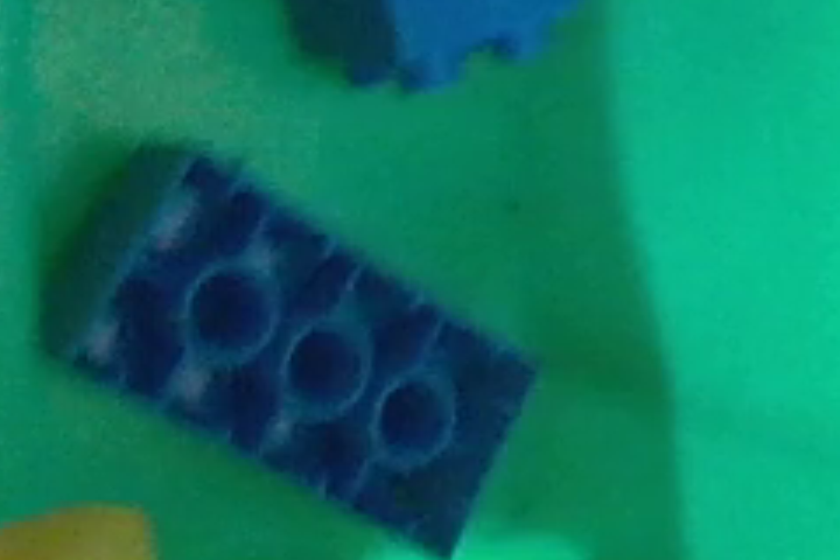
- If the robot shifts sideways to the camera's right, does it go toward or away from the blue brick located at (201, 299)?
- Away from
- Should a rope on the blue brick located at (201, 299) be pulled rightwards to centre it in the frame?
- Yes
